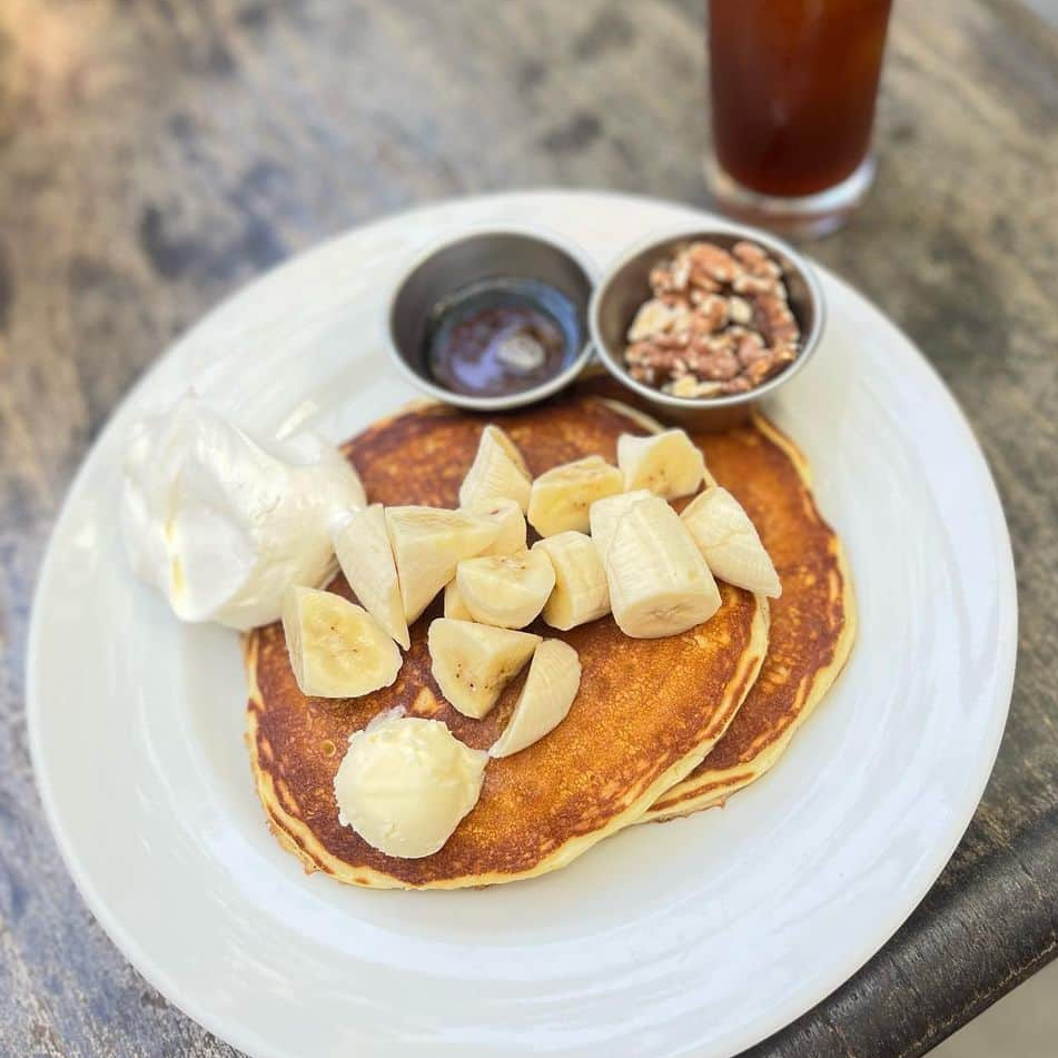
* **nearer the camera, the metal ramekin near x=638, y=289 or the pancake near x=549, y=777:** pancake
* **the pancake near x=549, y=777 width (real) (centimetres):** 14.3
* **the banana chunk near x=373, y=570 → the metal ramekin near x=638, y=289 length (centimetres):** 12.8
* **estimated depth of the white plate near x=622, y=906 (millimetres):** 462
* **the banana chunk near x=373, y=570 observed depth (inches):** 19.4
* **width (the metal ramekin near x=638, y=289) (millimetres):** 62
